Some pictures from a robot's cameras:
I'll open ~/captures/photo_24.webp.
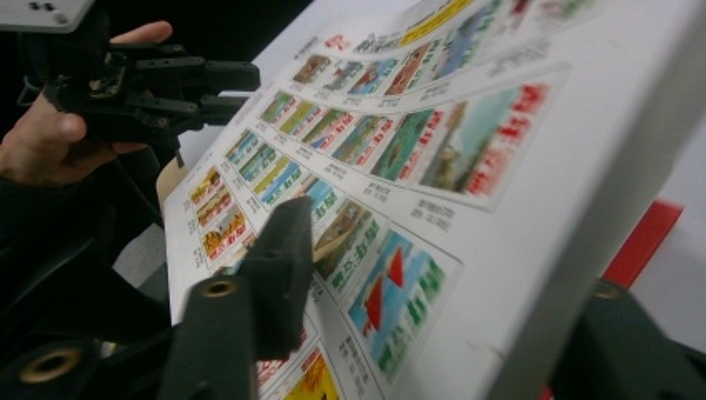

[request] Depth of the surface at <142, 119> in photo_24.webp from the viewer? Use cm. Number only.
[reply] 23.8
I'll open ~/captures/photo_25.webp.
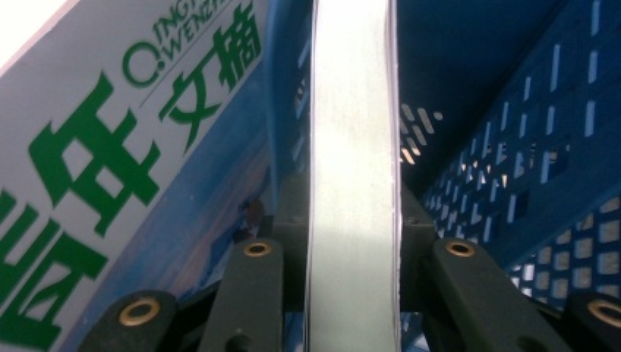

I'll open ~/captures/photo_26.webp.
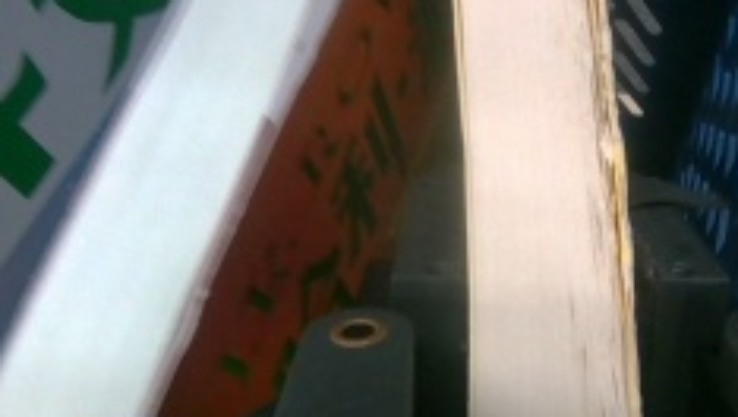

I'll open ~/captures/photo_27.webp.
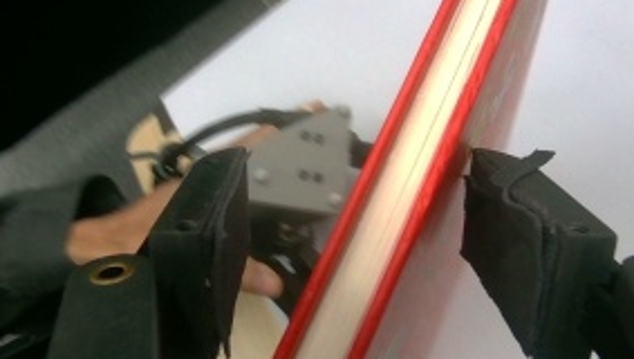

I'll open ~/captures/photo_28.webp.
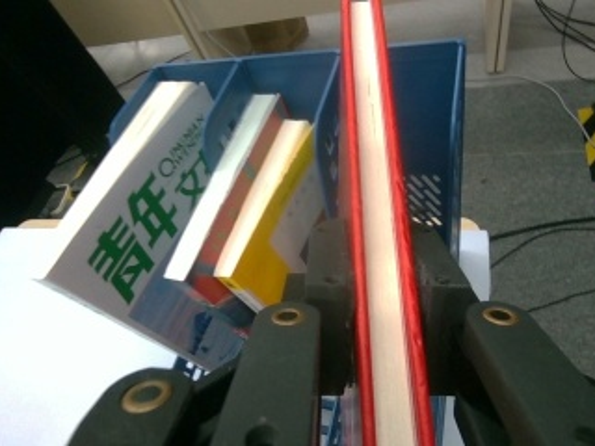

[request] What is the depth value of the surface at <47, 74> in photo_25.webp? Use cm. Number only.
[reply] 8.2
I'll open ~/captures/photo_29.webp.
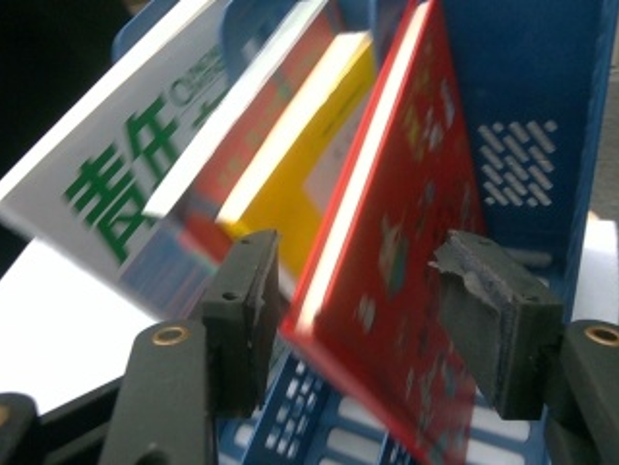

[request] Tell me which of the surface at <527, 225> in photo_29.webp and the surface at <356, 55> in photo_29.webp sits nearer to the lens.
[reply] surface at <356, 55> in photo_29.webp
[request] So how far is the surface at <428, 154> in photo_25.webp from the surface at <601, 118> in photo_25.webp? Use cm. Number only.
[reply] 17.7
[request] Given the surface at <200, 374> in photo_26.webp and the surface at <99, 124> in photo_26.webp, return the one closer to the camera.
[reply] surface at <200, 374> in photo_26.webp
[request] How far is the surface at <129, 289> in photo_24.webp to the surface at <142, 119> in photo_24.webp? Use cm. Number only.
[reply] 24.2
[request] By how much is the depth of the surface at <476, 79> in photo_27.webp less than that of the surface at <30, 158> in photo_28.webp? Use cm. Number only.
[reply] 160.3
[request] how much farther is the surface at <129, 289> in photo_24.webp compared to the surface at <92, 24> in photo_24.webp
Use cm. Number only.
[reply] 16.0
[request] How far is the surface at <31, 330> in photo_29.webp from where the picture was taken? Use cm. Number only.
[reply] 55.8
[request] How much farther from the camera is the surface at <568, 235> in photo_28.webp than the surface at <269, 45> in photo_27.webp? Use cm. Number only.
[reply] 61.5
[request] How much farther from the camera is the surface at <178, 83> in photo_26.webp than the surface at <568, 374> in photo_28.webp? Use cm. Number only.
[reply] 3.2
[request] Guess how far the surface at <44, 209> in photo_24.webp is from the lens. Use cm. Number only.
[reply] 29.0
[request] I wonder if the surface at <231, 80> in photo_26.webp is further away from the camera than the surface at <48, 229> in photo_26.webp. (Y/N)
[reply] N
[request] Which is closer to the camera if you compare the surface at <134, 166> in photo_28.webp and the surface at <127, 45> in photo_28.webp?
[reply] surface at <134, 166> in photo_28.webp
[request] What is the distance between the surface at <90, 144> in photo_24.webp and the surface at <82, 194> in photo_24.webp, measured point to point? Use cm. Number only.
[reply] 9.6
